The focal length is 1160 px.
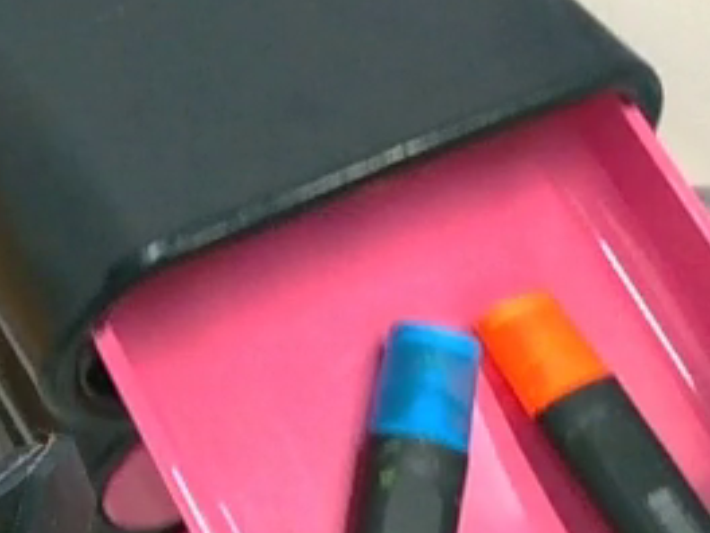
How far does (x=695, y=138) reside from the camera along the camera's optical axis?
0.520 metres

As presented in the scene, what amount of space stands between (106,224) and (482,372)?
0.113 meters

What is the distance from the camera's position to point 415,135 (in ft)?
0.959

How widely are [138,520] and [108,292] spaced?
94 millimetres

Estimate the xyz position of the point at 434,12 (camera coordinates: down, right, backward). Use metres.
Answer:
(-0.071, 0.023, -0.327)

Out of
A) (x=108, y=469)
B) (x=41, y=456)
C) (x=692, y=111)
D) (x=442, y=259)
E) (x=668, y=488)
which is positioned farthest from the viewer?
(x=692, y=111)

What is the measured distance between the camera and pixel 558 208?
35.1cm

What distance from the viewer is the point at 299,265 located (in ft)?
1.050

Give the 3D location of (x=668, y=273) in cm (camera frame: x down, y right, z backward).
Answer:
(0.2, 9.4, -34.1)

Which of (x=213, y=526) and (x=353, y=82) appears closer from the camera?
(x=213, y=526)

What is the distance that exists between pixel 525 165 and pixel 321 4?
0.079m

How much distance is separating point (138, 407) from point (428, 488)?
0.245 feet

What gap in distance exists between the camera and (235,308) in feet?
1.016

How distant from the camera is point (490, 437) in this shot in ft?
1.029

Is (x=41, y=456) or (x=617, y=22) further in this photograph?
(x=617, y=22)

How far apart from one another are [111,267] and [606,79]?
14.5 cm

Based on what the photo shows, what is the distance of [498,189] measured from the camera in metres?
0.348

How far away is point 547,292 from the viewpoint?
1.073 feet

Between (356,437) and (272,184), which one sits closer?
(272,184)

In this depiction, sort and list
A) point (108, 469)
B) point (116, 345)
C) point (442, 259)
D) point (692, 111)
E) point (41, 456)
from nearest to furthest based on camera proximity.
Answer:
1. point (41, 456)
2. point (116, 345)
3. point (108, 469)
4. point (442, 259)
5. point (692, 111)

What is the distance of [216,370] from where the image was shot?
30.2cm

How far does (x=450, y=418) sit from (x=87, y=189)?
10.6 cm

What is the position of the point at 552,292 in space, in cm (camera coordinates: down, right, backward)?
(0.8, 5.9, -33.8)
